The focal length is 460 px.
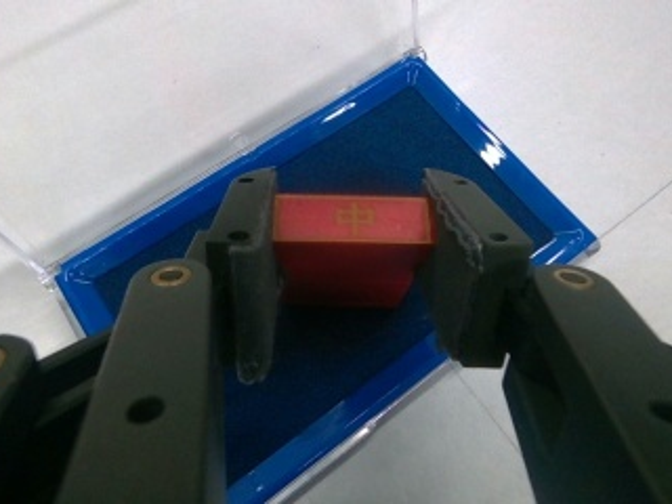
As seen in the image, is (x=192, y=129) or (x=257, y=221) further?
(x=192, y=129)

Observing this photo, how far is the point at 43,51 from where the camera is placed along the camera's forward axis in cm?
16.8

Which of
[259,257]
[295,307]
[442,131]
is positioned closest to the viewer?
[259,257]

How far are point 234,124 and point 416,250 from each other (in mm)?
96

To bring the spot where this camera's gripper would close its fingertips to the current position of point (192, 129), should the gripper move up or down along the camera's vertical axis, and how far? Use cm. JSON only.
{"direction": "up", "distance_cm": 3.9}

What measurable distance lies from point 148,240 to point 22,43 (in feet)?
0.36

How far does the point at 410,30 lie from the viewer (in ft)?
0.59

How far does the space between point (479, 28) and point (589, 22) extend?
1.73 inches

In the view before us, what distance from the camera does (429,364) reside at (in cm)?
12.0

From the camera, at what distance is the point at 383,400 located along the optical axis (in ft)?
0.38

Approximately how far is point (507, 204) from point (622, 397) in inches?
3.60

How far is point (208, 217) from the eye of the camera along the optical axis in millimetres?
134

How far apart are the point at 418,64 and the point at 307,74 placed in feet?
0.14

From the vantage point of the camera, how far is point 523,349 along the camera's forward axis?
0.08 metres

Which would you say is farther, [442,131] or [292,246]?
[442,131]

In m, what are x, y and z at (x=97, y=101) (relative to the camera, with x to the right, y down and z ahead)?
(-0.087, -0.055, 0.162)

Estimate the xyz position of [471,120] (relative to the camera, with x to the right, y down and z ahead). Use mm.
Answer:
(43, -41, 146)

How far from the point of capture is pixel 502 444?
129 mm

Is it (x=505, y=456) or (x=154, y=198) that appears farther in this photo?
(x=154, y=198)

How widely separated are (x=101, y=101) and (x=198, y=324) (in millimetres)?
135

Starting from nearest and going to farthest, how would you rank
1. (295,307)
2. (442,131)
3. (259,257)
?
(259,257) → (295,307) → (442,131)

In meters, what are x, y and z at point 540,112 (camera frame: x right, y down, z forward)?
(0.074, -0.051, 0.168)

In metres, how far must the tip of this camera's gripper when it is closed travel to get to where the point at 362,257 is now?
0.01

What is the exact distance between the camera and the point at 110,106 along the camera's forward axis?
16.2cm

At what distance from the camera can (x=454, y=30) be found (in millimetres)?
179

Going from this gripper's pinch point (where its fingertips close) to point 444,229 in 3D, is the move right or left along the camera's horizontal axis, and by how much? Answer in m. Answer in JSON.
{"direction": "right", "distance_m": 0.021}

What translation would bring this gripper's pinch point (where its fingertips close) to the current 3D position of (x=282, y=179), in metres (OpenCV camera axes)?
(-0.017, -0.018, 0.033)
